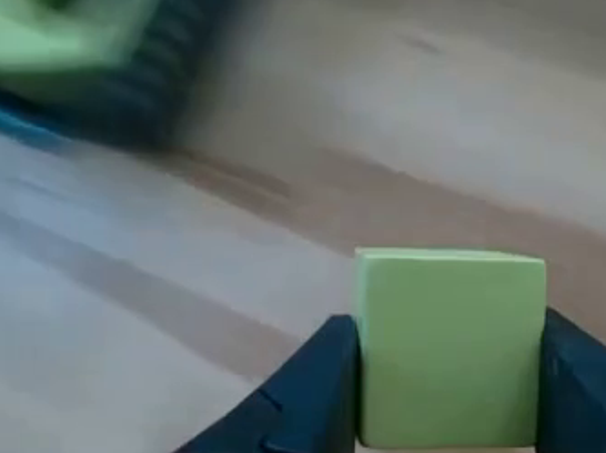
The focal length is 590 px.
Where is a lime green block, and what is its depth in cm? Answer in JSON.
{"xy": [452, 302], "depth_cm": 9.4}
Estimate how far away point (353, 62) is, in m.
0.18
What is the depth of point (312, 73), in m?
0.18
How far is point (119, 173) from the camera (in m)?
0.19
